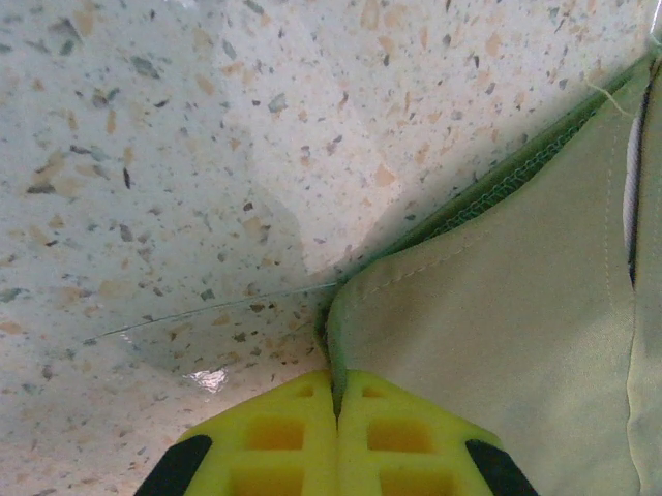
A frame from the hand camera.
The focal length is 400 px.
| foreground pick, point (451,45) vs point (632,215) | point (451,45) |
| foreground pick, point (460,151) vs point (180,123) | point (180,123) |
| point (632,215) / point (451,45) distance (millimetres) | 100 |
| camera depth of point (88,375) (millimetres) | 78 |
